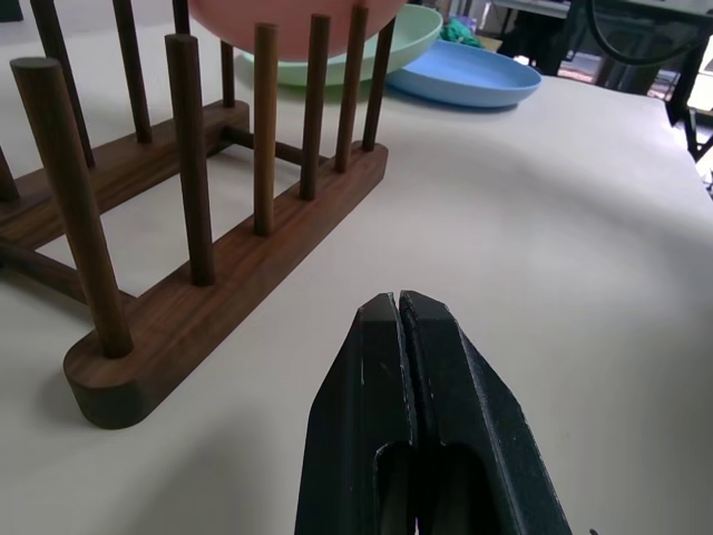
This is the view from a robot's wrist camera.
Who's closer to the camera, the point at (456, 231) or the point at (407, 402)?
The point at (407, 402).
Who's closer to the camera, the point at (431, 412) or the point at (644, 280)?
The point at (431, 412).
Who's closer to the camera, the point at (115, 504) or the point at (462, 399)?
The point at (462, 399).
